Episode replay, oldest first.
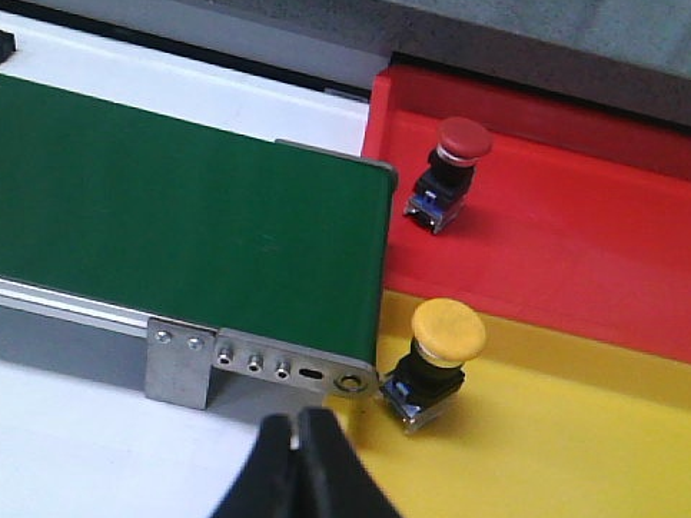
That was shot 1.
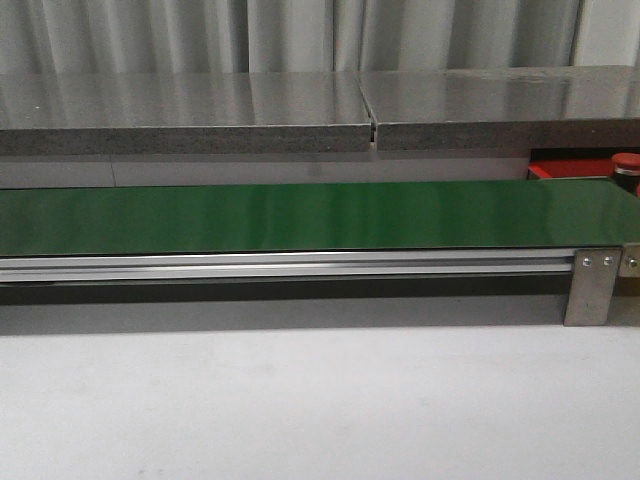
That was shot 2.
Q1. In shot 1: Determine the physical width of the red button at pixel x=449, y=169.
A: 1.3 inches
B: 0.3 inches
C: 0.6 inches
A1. A

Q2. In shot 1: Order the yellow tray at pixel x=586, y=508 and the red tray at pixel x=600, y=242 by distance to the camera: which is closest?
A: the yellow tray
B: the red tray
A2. A

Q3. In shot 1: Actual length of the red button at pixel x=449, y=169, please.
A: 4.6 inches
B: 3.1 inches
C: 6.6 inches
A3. B

